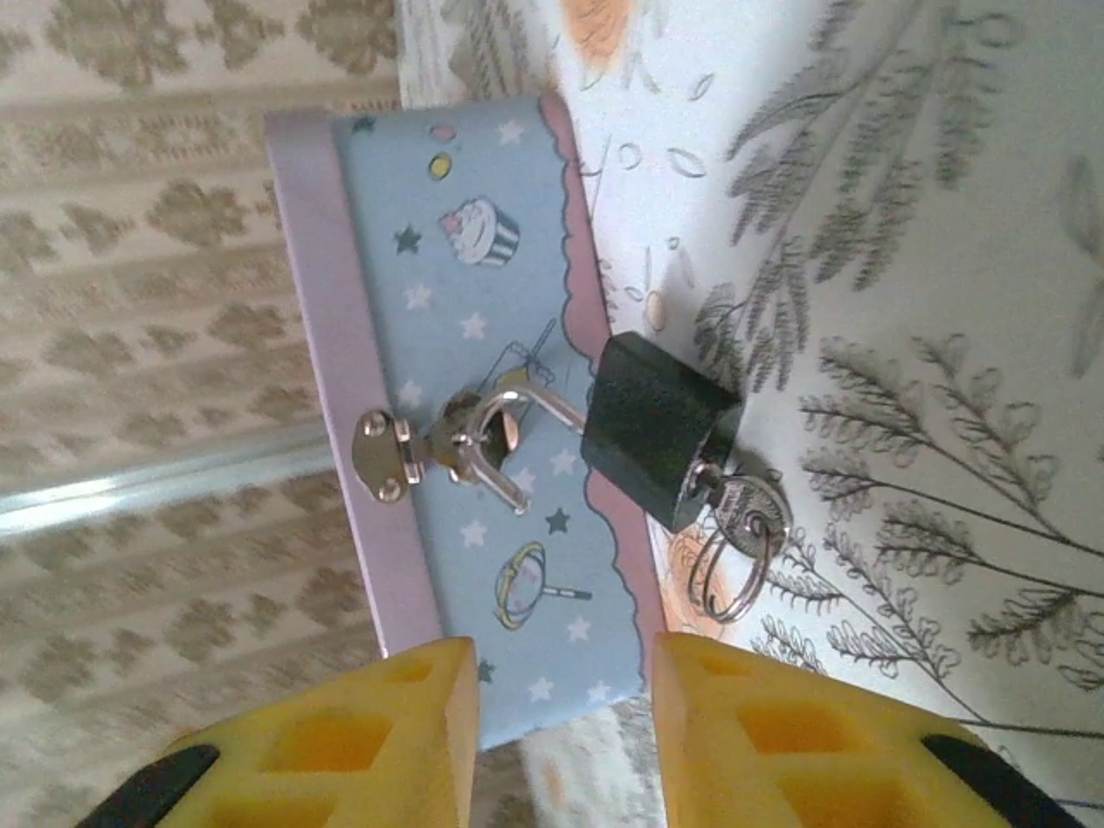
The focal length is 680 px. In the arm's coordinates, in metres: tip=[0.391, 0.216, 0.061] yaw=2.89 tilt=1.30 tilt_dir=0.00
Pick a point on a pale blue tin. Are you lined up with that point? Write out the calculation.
Pale blue tin: at (466, 311)
Spot straight below the gripper: (854, 586)
Gap right in the image: about -0.098 m
Gap up in the image: about 0.002 m
Image right, in the arm's axes = (cos(yaw), sin(yaw)) = (cos(2.89), sin(2.89)) = (-0.969, 0.249)
Image up, in the arm's axes = (-sin(yaw), cos(yaw)) = (-0.249, -0.969)
Move = gap right * image right + gap up * image up = -0.098 * (-0.969, 0.249) + 0.002 * (-0.249, -0.969) = (0.094, -0.026) m
New position = tip + move = (0.391, 0.216) + (0.094, -0.026) = (0.485, 0.190) m
Distance to move = sqrt(0.094^2 + (-0.026)^2) = 0.098 m
Lined up (within 0.02 m)? 0.098 >= 0.02, so no
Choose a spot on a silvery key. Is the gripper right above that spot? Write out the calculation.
Silvery key: at (742, 514)
Spot straight below the gripper: (854, 586)
Gap right in the image: about -0.025 m
Gap up in the image: about -0.010 m (as if seen from straight overhead; perspective puts the point's pixel above the landing spot)
Image right, in the arm's axes = (cos(yaw), sin(yaw)) = (cos(2.89), sin(2.89)) = (-0.969, 0.249)
Image up, in the arm's axes = (-sin(yaw), cos(yaw)) = (-0.249, -0.969)
Move = gap right * image right + gap up * image up = -0.025 * (-0.969, 0.249) + (-0.010) * (-0.249, -0.969) = (0.027, 0.003) m
New position = tip + move = (0.391, 0.216) + (0.027, 0.003) = (0.418, 0.219) m
Distance to move = sqrt(0.027^2 + 0.003^2) = 0.027 m
Lined up (within 0.02 m)? 0.027 >= 0.02, so no
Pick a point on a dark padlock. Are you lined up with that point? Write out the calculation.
Dark padlock: at (652, 428)
Spot straight below the gripper: (854, 586)
Gap right in the image: about -0.040 m
Gap up in the image: about 0.003 m
Image right, in the arm's axes = (cos(yaw), sin(yaw)) = (cos(2.89), sin(2.89)) = (-0.969, 0.249)
Image up, in the arm's axes = (-sin(yaw), cos(yaw)) = (-0.249, -0.969)
Move = gap right * image right + gap up * image up = -0.040 * (-0.969, 0.249) + 0.003 * (-0.249, -0.969) = (0.038, -0.013) m
New position = tip + move = (0.391, 0.216) + (0.038, -0.013) = (0.429, 0.203) m
Distance to move = sqrt(0.038^2 + (-0.013)^2) = 0.040 m
Lined up (within 0.02 m)? 0.040 >= 0.02, so no
